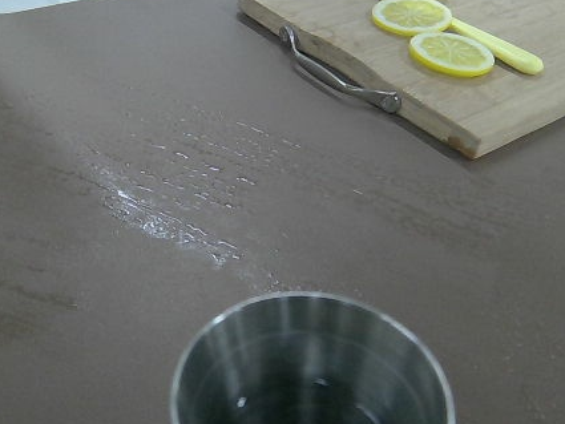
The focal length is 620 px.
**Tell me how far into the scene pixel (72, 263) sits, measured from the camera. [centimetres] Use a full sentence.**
Pixel (72, 263) is at a depth of 27.4 cm.

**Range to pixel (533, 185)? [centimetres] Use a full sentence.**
By my estimate, pixel (533, 185) is 37.0 cm from the camera.

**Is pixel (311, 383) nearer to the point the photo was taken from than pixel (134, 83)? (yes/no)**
yes

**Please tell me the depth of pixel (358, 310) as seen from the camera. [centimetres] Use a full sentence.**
The camera sees pixel (358, 310) at a depth of 17.7 cm.

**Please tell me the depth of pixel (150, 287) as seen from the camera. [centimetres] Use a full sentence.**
In camera coordinates, pixel (150, 287) has a depth of 27.0 cm.

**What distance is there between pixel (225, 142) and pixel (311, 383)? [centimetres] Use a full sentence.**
Pixel (225, 142) and pixel (311, 383) are 20.0 cm apart.

